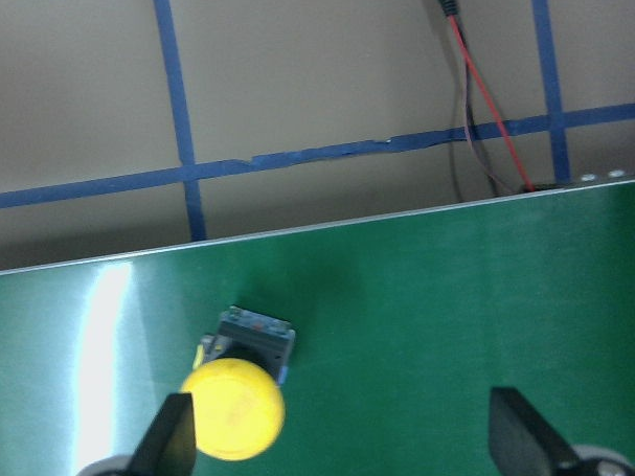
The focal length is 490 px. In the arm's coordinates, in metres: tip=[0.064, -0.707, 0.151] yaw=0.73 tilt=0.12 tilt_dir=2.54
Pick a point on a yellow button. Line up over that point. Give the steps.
Yellow button: pixel (239, 403)
Going straight down, the gripper lands at: (331, 339)
Offset right in the picture ~ -0.039 m
Offset up in the picture ~ -0.015 m
Picture right, in the arm's axes = (cos(yaw), sin(yaw)) = (cos(0.73), sin(0.73)) = (0.745, 0.667)
Picture up, in the arm's axes = (-sin(yaw), cos(yaw)) = (-0.667, 0.745)
Move = offset right * picture right + offset up * picture up = -0.039 * (0.745, 0.667) + (-0.015) * (-0.667, 0.745) = (-0.019, -0.037) m
Target = tip + move = (0.064, -0.707) + (-0.019, -0.037) = (0.045, -0.744) m
Distance to move = sqrt((-0.019)**2 + (-0.037)**2) = 0.042 m
Already lined up (within 0.02 m)? 0.042 >= 0.02, so no
